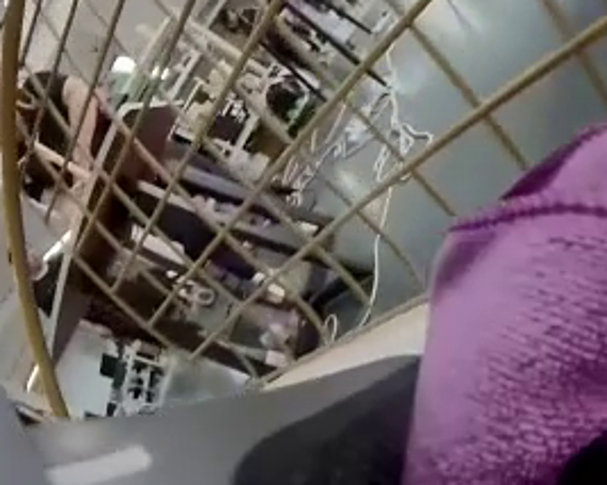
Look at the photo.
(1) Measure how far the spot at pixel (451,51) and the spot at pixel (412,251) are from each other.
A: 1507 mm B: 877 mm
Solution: B: 877 mm
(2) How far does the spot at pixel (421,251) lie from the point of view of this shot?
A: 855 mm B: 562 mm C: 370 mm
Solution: A: 855 mm
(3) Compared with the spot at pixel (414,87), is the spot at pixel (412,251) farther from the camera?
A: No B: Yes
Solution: A: No
